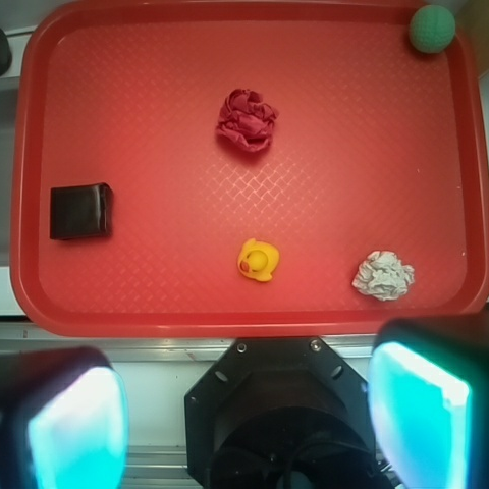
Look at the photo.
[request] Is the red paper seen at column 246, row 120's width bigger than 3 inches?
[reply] No.
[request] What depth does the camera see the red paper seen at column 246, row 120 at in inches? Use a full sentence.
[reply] The range from the camera to the red paper seen at column 246, row 120 is 11.0 inches.
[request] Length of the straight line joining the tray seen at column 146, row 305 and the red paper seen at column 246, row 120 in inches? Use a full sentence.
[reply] Measured point to point, the tray seen at column 146, row 305 and the red paper seen at column 246, row 120 are 7.0 inches apart.
